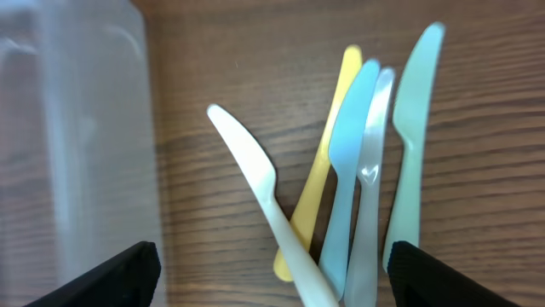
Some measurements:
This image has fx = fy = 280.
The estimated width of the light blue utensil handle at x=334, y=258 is 0.6 inches.
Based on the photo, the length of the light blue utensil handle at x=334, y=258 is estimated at 3.1 inches.
